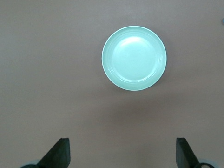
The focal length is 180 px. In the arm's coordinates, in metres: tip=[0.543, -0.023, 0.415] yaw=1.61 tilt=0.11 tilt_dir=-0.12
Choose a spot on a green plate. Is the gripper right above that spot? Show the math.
Green plate: at (134, 58)
Spot straight below the gripper: (133, 67)
Gap right in the picture ≈ 0.001 m
Gap up in the picture ≈ 0.027 m
Picture right, in the arm's axes = (cos(yaw), sin(yaw)) = (cos(1.61), sin(1.61)) = (-0.039, 0.999)
Picture up, in the arm's axes = (-sin(yaw), cos(yaw)) = (-0.999, -0.039)
Move = gap right * picture right + gap up * picture up = 0.001 * (-0.039, 0.999) + 0.027 * (-0.999, -0.039) = (-0.027, 0.000) m
Goal = tip + move = (0.543, -0.023) + (-0.027, 0.000) = (0.516, -0.023) m
Distance to move = sqrt((-0.027)^2 + 0.000^2) = 0.027 m
Lined up (within 0.02 m)? 0.027 >= 0.02, so no
